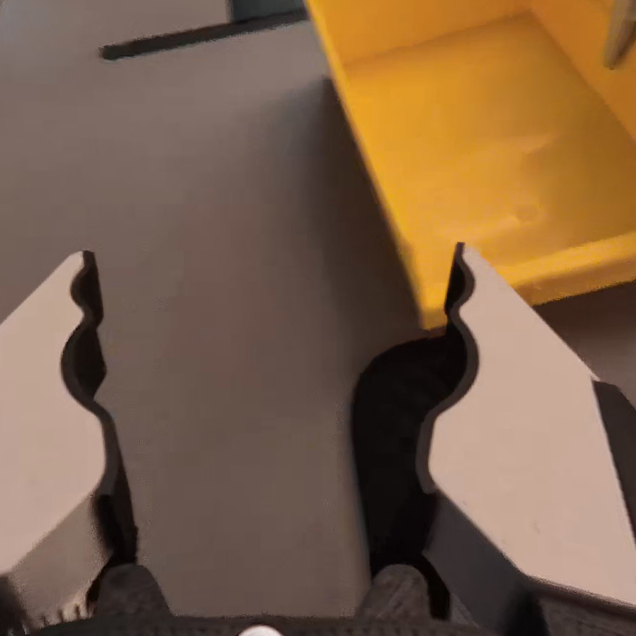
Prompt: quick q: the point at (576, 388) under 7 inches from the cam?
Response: Yep

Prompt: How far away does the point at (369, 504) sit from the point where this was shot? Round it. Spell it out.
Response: Eleven inches

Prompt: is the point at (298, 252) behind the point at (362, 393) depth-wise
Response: Yep

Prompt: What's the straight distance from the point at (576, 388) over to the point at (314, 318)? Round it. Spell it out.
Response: Eleven inches

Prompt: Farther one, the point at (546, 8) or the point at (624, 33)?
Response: The point at (546, 8)

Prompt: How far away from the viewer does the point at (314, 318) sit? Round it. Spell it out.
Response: Fourteen inches

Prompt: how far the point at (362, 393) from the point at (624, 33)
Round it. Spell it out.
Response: Eleven inches

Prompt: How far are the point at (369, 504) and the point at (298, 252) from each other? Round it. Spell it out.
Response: Seven inches

